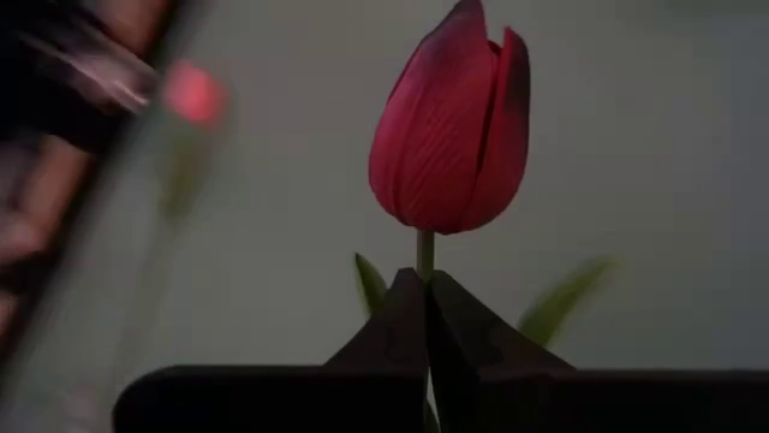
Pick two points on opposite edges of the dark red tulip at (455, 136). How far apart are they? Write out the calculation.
Physical span ≈ 4.5 cm
Edges: (419, 229), (493, 42)
Apparent span = √((493 − 419)² + (229 − 42)²) = 201 px
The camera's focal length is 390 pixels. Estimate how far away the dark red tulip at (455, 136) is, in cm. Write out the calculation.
Depth = focal length × physical span / apparent span = 390 × 4.5 / 201 = 8.7 cm
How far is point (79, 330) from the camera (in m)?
0.40
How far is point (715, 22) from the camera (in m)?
0.18
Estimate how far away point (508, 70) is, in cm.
8.4
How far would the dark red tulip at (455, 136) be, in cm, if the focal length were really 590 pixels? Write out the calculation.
Depth = focal length × physical span / apparent span = 590 × 4.5 / 201 = 13.2 cm
